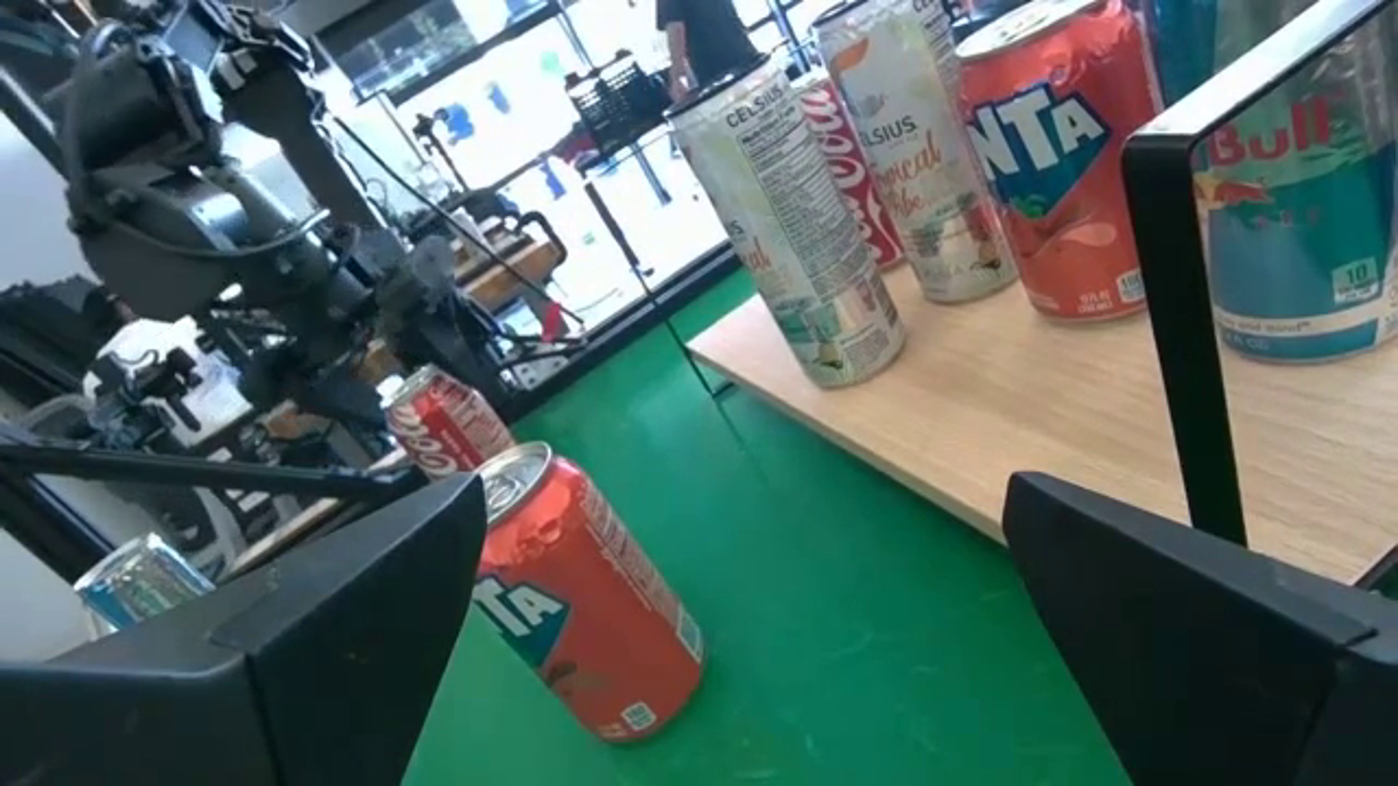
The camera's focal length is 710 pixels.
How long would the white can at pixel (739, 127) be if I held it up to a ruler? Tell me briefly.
It's 152 mm long.

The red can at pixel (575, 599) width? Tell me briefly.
Something like 61 mm.

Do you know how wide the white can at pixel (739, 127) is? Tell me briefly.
Just about 52 mm.

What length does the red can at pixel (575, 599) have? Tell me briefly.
128 mm, roughly.

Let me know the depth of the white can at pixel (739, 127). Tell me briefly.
292 mm, roughly.

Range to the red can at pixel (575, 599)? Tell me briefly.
262 mm from the camera.

